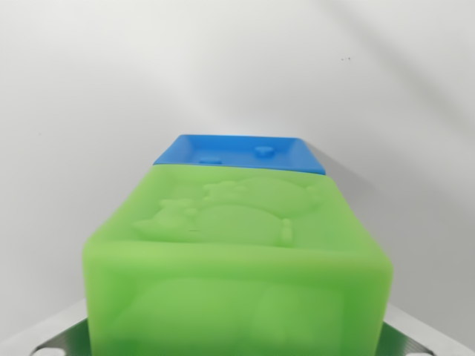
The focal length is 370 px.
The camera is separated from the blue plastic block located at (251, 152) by 5.7 inches.
